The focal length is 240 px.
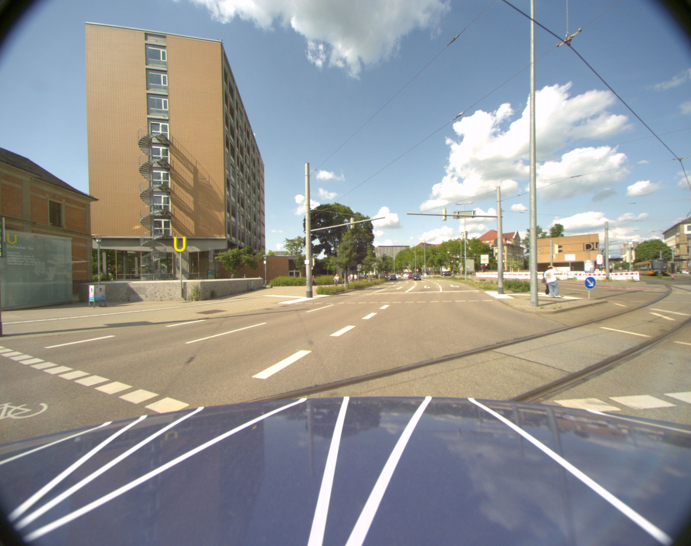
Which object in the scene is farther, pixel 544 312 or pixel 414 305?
pixel 414 305

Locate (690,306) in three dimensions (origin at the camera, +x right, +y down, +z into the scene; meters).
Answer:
(14.61, 1.33, 10.31)

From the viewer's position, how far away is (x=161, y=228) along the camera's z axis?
34.0 metres

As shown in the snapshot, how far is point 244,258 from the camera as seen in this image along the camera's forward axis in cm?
3677

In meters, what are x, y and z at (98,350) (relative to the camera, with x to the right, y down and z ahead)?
(-6.54, 1.96, 6.39)

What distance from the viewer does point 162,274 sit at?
3389 cm

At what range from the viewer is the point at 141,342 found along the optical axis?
276 inches

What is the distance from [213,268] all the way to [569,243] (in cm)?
6178

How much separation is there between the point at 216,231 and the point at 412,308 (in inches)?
1393

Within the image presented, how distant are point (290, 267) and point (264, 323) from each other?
42011 millimetres

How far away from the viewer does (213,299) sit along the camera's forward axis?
18.1 metres

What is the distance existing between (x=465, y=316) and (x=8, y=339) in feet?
51.2

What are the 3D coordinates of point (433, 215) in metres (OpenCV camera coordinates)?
(6.20, -4.28, 17.38)

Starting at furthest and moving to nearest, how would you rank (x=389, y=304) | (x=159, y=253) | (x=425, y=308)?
(x=159, y=253)
(x=389, y=304)
(x=425, y=308)

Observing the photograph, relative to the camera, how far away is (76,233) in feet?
84.3

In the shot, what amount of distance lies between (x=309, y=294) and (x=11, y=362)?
14.7 m

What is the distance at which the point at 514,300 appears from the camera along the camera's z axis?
13880mm

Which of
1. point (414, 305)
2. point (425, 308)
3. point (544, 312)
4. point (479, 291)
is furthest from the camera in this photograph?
point (479, 291)

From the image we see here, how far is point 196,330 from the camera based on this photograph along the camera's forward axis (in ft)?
28.1

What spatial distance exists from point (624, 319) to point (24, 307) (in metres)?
27.2

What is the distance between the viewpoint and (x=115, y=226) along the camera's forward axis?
3511 cm

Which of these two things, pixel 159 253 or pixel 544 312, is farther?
pixel 159 253
